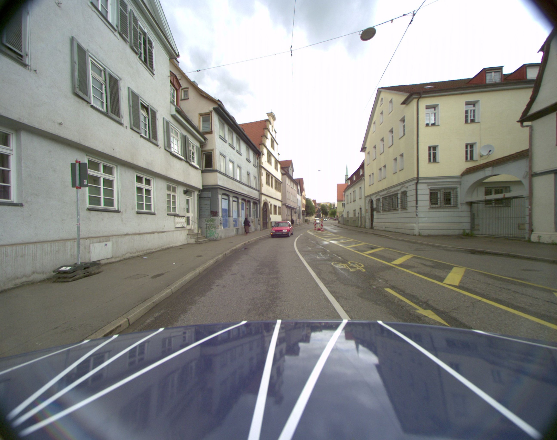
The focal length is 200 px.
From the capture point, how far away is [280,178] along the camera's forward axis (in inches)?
1291

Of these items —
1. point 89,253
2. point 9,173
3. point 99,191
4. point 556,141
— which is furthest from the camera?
point 556,141

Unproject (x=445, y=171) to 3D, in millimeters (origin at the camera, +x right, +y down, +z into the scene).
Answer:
(12564, -3843, 14847)

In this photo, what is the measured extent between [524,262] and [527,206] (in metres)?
5.94

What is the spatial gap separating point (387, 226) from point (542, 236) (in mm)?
10599

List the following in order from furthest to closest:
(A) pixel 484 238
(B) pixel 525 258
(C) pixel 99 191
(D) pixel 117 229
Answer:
1. (A) pixel 484 238
2. (B) pixel 525 258
3. (D) pixel 117 229
4. (C) pixel 99 191

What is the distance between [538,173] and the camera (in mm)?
10053

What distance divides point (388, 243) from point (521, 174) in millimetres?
7687

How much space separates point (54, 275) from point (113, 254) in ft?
5.76

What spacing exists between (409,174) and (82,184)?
19.3 metres

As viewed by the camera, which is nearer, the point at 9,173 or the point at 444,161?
the point at 9,173

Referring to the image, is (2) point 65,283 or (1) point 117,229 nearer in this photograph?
(2) point 65,283

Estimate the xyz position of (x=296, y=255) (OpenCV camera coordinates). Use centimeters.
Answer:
(77, 156, 922)

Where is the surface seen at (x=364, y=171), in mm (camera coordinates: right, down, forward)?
(12757, -7656, 29542)

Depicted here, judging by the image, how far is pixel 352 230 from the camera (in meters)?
25.9

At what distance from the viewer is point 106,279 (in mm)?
5387

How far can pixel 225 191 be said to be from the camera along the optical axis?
592 inches

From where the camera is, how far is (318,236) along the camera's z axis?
18569 mm

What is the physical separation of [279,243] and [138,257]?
838cm

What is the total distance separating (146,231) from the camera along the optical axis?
27.6ft

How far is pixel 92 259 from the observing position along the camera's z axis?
19.2 feet

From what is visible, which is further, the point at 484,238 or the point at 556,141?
the point at 484,238

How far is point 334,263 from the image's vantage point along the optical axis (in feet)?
24.4
